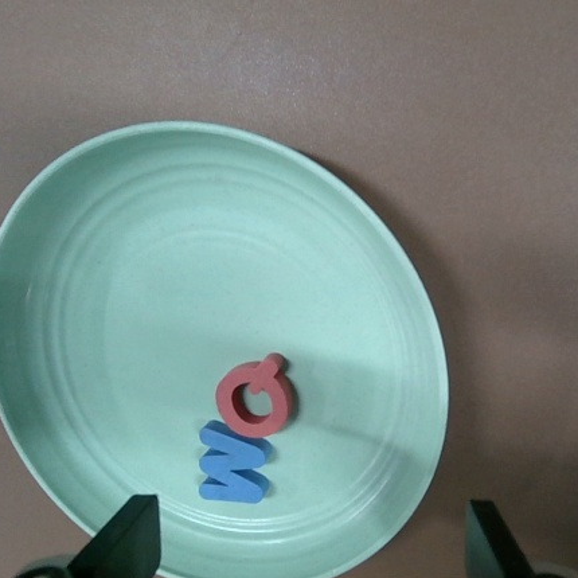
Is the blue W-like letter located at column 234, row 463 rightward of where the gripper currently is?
No.
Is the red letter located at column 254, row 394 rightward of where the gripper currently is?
No.
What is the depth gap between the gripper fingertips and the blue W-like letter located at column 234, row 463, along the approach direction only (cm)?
6.8 cm.
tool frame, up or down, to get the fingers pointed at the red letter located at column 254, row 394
Up.
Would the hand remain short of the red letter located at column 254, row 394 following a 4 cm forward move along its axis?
Yes.
